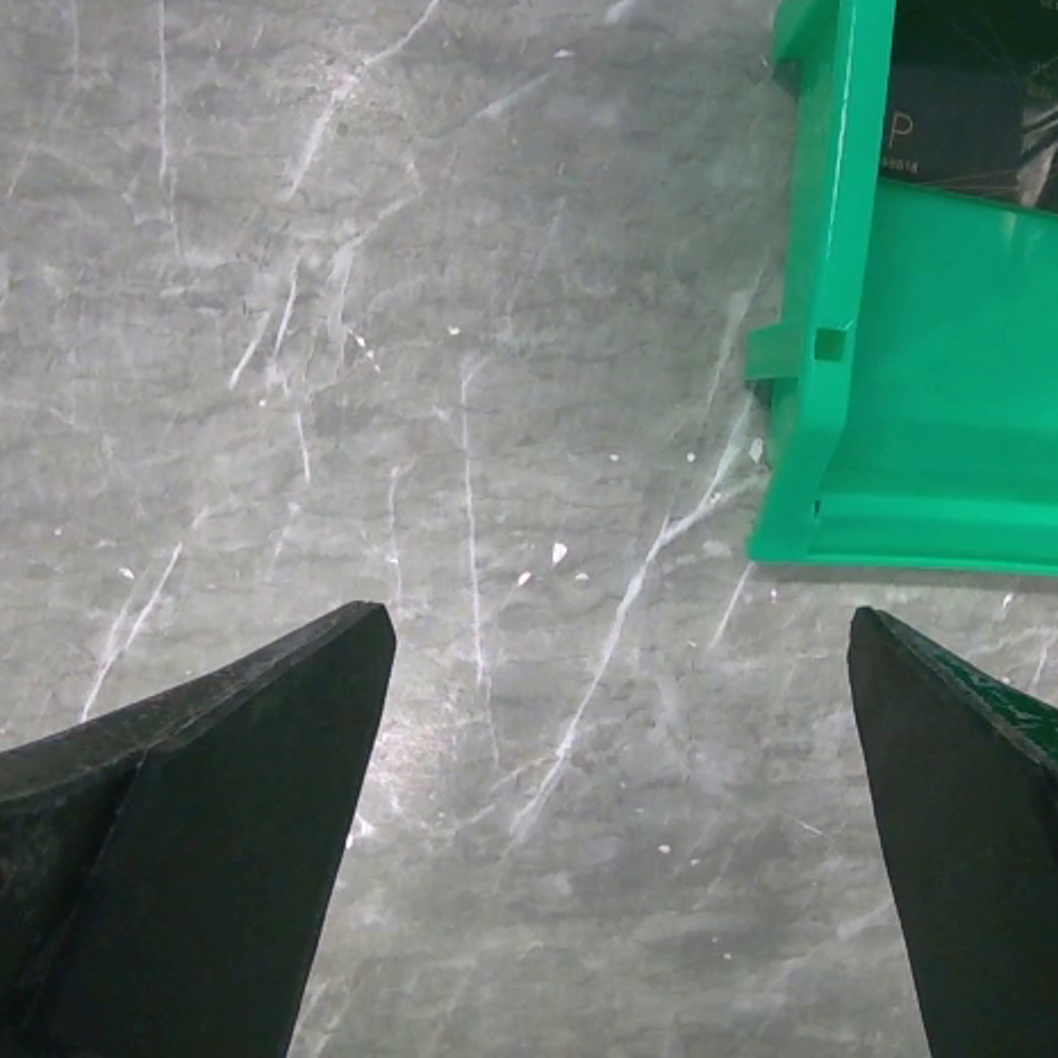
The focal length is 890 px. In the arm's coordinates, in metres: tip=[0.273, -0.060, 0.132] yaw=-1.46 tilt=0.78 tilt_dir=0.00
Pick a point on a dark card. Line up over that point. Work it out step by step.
Dark card: pixel (1002, 92)
Where the gripper would land: (619, 539)
Gap right in the picture: about 0.111 m
Gap up in the picture: about 0.132 m
Picture right, in the arm's axes = (cos(yaw), sin(yaw)) = (cos(-1.46), sin(-1.46)) = (0.111, -0.994)
Picture up, in the arm's axes = (-sin(yaw), cos(yaw)) = (0.994, 0.111)
Move = gap right * picture right + gap up * picture up = 0.111 * (0.111, -0.994) + 0.132 * (0.994, 0.111) = (0.144, -0.096) m
New position = tip + move = (0.273, -0.060) + (0.144, -0.096) = (0.417, -0.156) m
Distance to move = sqrt(0.144^2 + (-0.096)^2) = 0.173 m
Lined up before the move (within 0.02 m)? 0.173 >= 0.02, so no
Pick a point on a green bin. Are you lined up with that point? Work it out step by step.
Green bin: pixel (952, 399)
Where the gripper would land: (619, 539)
Gap right in the picture: about 0.102 m
Gap up in the picture: about 0.043 m
Picture right, in the arm's axes = (cos(yaw), sin(yaw)) = (cos(-1.46), sin(-1.46)) = (0.111, -0.994)
Picture up, in the arm's axes = (-sin(yaw), cos(yaw)) = (0.994, 0.111)
Move = gap right * picture right + gap up * picture up = 0.102 * (0.111, -0.994) + 0.043 * (0.994, 0.111) = (0.054, -0.097) m
New position = tip + move = (0.273, -0.060) + (0.054, -0.097) = (0.327, -0.157) m
Distance to move = sqrt(0.054^2 + (-0.097)^2) = 0.111 m
Lined up (within 0.02 m)? 0.111 >= 0.02, so no
